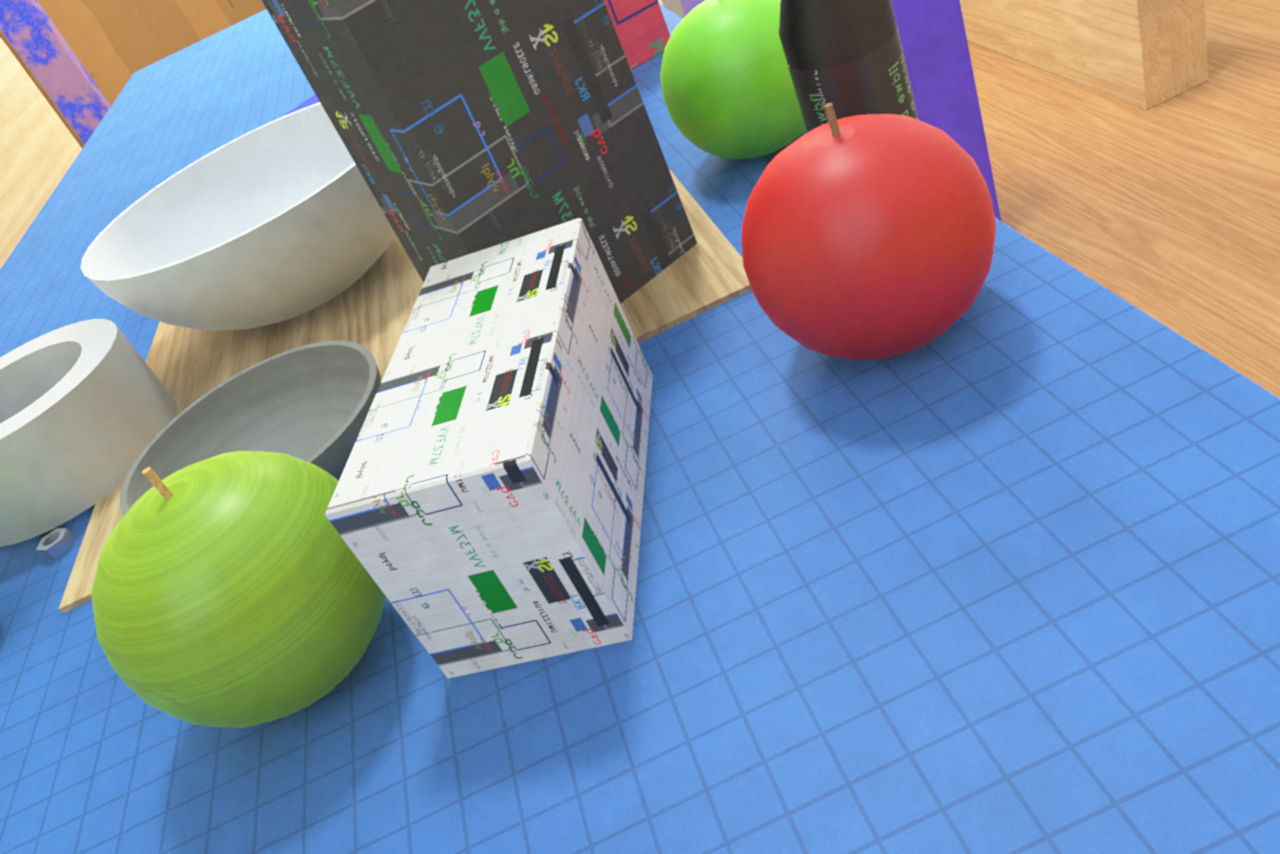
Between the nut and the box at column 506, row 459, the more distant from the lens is the nut.
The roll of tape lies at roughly 46.5 cm from the camera.
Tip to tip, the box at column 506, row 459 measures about 14.3 cm.
